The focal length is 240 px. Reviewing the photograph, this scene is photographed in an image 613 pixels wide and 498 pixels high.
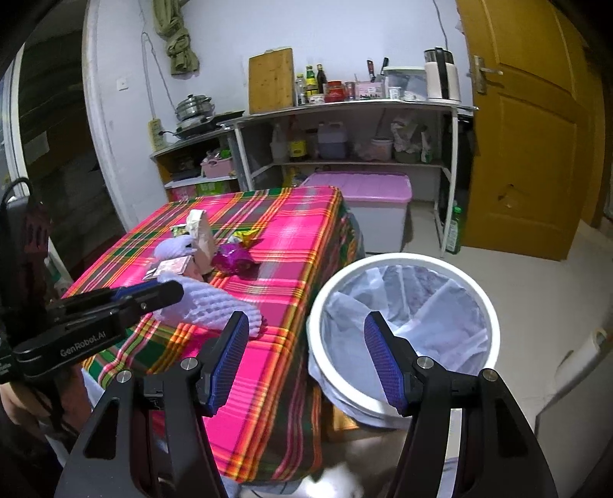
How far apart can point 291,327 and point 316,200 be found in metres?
0.320

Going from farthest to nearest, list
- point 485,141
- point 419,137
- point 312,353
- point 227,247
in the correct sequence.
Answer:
1. point 419,137
2. point 485,141
3. point 227,247
4. point 312,353

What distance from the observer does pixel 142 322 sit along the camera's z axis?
261 millimetres

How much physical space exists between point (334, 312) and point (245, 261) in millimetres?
138

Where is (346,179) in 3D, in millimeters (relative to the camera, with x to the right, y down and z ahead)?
(202, -355, 1163)

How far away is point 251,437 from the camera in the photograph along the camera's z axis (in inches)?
5.67

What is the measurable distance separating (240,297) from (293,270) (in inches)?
3.07

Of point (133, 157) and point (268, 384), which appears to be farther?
point (133, 157)

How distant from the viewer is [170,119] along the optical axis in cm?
132.9

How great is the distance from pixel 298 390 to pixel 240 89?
5.674 ft

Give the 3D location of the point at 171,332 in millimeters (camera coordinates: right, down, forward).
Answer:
(-166, 101, 243)

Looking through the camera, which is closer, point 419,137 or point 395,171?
point 419,137

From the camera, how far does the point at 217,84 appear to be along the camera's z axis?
4.385 ft

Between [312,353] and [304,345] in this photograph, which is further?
[304,345]

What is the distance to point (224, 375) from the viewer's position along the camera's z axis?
0.073m

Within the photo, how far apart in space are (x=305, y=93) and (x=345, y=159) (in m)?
0.478

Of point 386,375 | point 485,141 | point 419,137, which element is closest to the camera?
point 386,375

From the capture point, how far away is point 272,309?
10.27 inches

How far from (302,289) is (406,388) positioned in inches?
8.94

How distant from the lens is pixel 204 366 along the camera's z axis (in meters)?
0.072

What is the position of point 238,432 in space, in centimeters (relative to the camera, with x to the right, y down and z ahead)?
(-5.6, 14.9, 14.4)

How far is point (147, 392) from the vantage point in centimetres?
5.6

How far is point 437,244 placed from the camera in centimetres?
113.0
